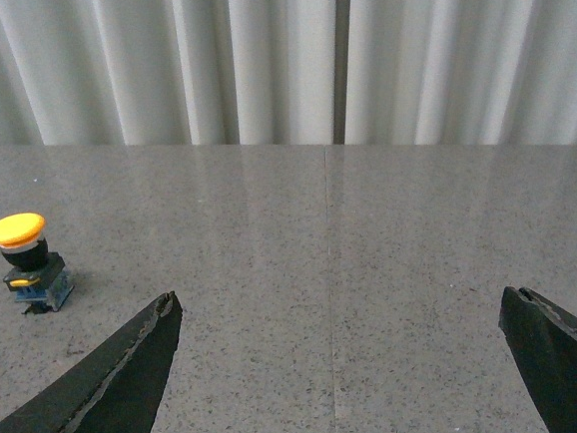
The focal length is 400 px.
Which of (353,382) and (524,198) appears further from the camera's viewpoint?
(524,198)

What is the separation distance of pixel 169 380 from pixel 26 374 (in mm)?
101

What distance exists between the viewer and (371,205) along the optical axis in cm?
47.0

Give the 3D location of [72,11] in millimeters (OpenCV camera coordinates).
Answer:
(-324, -308, 595)

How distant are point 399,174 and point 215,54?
341 mm

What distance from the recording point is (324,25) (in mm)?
568

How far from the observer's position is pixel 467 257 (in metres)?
0.376

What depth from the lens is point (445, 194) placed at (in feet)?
1.605

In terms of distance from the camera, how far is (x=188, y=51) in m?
0.593

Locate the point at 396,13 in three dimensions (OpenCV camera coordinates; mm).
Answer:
(159, -297, 572)

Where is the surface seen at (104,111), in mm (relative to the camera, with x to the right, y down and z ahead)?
(-316, -181, 683)

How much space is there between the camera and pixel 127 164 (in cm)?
59.6

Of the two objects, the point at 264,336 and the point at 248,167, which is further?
the point at 248,167

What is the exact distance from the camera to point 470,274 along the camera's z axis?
1.161ft

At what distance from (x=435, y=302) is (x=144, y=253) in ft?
0.898

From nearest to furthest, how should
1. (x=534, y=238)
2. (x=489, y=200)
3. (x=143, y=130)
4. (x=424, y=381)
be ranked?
(x=424, y=381), (x=534, y=238), (x=489, y=200), (x=143, y=130)

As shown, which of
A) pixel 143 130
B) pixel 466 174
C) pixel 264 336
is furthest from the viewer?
pixel 143 130

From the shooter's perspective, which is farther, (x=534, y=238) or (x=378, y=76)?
(x=378, y=76)

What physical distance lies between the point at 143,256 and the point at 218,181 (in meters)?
0.178

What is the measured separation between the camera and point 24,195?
0.513m

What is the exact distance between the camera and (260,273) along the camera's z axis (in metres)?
0.362

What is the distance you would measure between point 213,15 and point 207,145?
0.649 feet

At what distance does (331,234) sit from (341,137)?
0.302m
